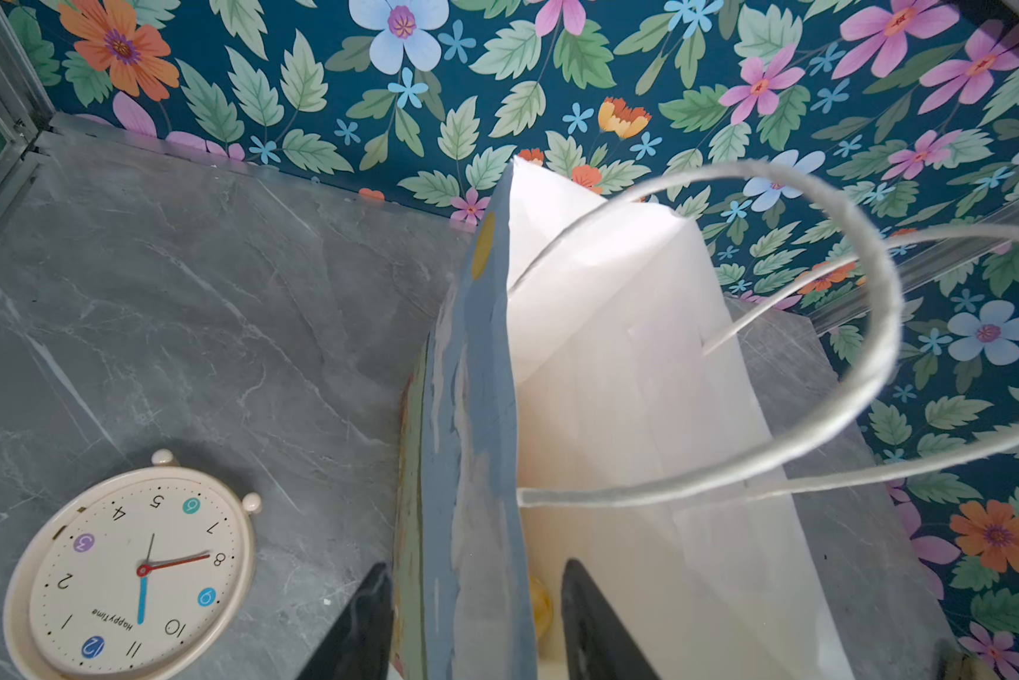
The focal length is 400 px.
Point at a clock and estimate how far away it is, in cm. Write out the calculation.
Pixel: (131, 578)
Edge pixels: (35, 536), (224, 628)
Size in pixels = √((224 − 35)² + (628 − 536)²) = 210 px
Real size ≈ 12.6 cm
Distance = focal length × real size ÷ size in pixels = 400 × 12.6 ÷ 210 = 24.0 cm
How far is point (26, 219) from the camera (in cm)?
34.8
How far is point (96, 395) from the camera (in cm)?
31.2
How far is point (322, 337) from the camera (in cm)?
39.6
